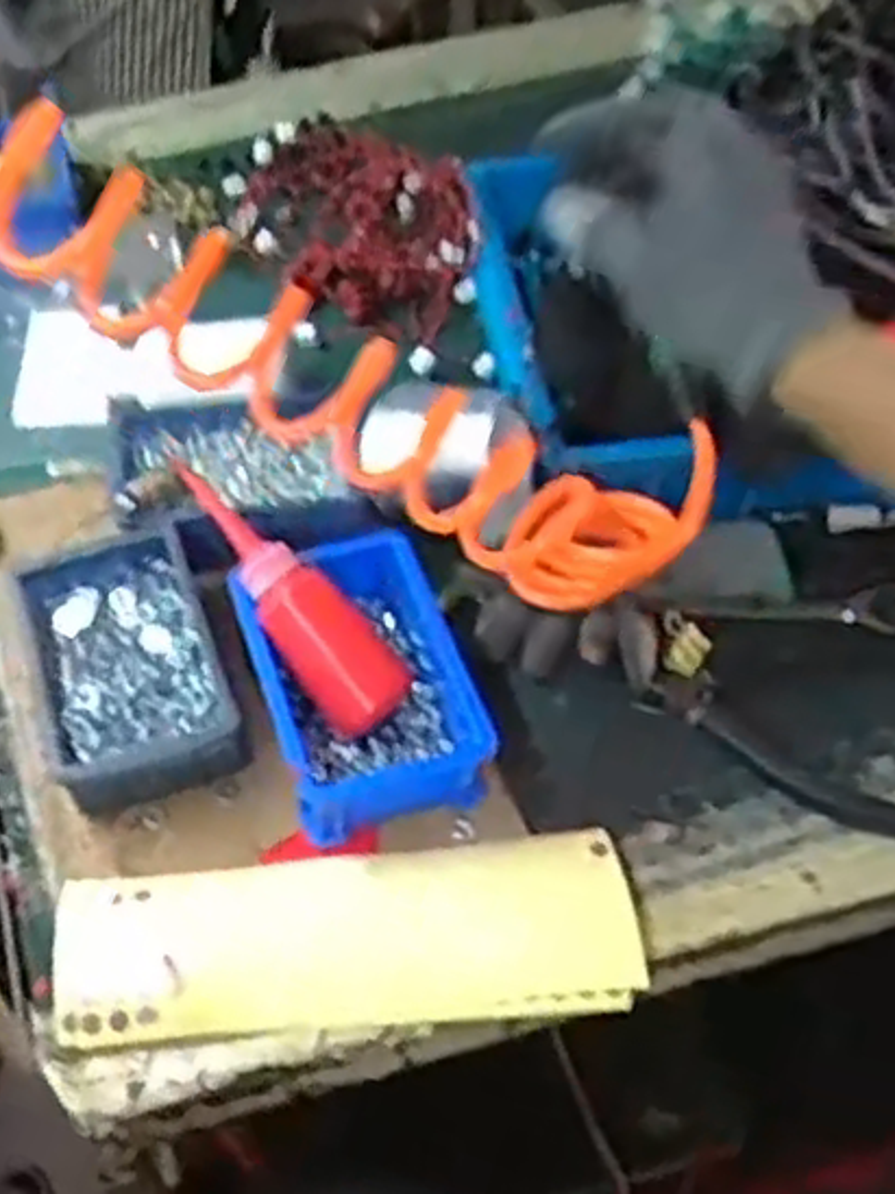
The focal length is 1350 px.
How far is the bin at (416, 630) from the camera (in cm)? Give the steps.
Edge pixels: (325, 542), (413, 814)
Actual size ≈ 14.6 cm
Apparent size = √((413 − 325)² + (814 − 542)²) = 286 px
Distance = focal length × actual size ÷ apparent size = 1350 × 14.6 ÷ 286 = 68.9 cm
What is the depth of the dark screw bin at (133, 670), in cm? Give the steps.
Edge pixels: (81, 551), (167, 795)
Actual size ≈ 13.7 cm
Apparent size = √((167 − 81)² + (795 − 551)²) = 259 px
Distance = focal length × actual size ÷ apparent size = 1350 × 13.7 ÷ 259 = 71.4 cm
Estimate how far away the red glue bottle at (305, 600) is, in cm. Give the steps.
Edge pixels: (178, 460), (378, 726)
Actual size ≈ 16.9 cm
Apparent size = √((378 − 178)² + (726 − 460)²) = 333 px
Distance = focal length × actual size ÷ apparent size = 1350 × 16.9 ÷ 333 = 68.5 cm
